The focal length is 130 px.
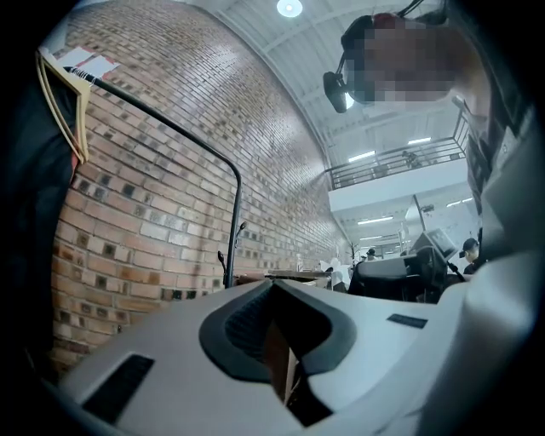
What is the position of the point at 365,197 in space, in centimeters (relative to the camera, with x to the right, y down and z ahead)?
(287.2, -62.7, 351.3)

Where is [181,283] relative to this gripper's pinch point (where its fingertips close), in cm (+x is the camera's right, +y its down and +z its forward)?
(-42.4, 25.0, 36.0)

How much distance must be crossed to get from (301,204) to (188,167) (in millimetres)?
1452

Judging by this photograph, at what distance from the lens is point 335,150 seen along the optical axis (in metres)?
4.692

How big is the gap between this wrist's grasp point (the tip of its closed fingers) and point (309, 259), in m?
1.750

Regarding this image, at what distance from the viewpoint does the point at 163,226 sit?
1.504 feet

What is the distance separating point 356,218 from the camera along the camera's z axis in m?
4.447

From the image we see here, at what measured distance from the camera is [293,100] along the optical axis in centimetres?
290.8

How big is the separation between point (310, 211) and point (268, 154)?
3.762 feet

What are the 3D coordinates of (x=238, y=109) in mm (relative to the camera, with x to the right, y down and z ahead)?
(-328, -1006, 971)

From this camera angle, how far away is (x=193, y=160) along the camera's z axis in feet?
1.998

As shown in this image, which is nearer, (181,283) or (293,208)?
(181,283)

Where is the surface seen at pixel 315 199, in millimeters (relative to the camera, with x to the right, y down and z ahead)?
(806, -340, 2422)

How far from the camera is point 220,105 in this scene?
2.602ft

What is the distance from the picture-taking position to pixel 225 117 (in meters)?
0.827

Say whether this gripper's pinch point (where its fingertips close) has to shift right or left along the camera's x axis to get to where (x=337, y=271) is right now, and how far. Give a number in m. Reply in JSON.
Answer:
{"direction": "right", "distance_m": 0.426}

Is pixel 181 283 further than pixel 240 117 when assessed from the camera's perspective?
No

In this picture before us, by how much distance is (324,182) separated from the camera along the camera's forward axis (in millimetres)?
3674

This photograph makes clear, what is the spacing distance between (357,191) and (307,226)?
117.75 inches

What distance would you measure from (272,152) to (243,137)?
0.448 meters

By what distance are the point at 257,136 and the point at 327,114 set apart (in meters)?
4.340

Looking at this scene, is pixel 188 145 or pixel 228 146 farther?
pixel 228 146

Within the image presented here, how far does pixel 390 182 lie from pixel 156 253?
5.236 metres

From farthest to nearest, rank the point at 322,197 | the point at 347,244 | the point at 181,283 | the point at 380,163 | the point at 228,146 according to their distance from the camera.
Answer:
the point at 347,244
the point at 380,163
the point at 322,197
the point at 228,146
the point at 181,283

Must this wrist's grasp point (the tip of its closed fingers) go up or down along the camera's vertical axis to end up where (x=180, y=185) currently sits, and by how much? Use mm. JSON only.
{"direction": "up", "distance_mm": 210}

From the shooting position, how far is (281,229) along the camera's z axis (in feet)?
4.033

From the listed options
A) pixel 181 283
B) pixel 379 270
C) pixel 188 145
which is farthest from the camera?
pixel 188 145
